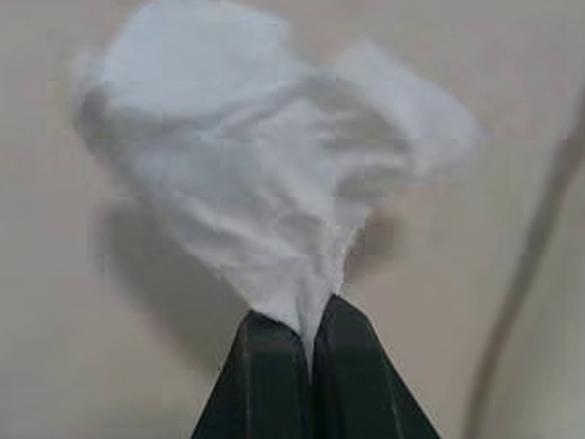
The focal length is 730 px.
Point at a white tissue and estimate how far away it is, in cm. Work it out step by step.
Pixel: (262, 154)
Edge pixels: (125, 23), (367, 214)
Size in pixels = sqrt((367 - 125)^2 + (214 - 23)^2) = 308 px
Real size: about 4.6 cm
Depth = focal length * real size / size in pixels = 730 * 4.6 / 308 = 10.9 cm
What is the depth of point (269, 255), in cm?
9.9
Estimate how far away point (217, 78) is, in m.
0.10
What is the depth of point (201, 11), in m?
0.11
